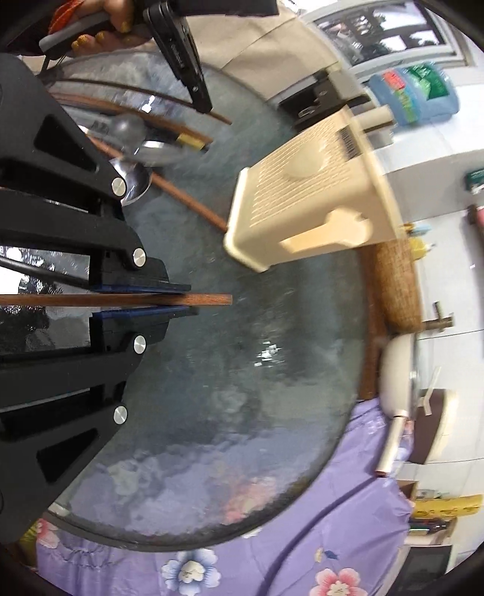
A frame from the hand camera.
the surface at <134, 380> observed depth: 144 mm.
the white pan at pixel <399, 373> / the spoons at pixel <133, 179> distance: 686 mm.
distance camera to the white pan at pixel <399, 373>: 496 mm.
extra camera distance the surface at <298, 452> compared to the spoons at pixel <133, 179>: 123 mm.
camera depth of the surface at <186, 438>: 161 mm.
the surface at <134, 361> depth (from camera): 72 mm.
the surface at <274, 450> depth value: 231 mm.
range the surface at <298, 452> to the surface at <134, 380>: 253 mm.
